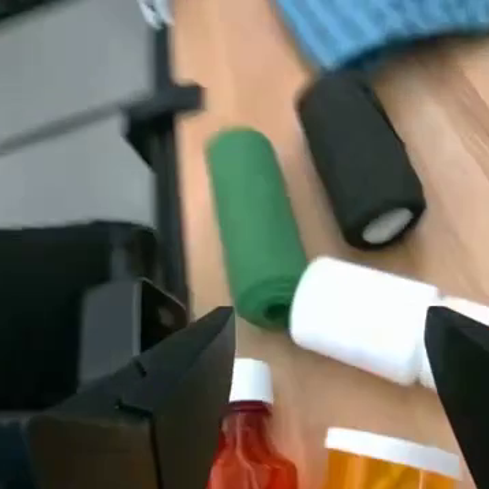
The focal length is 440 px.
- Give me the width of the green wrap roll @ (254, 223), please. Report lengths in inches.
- about 1.4 inches
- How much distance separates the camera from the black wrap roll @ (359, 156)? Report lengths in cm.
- about 20.0 centimetres
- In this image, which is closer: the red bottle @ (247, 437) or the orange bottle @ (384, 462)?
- the orange bottle
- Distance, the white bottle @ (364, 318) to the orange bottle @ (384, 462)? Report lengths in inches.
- about 1.9 inches
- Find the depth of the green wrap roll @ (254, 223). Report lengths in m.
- about 0.195 metres
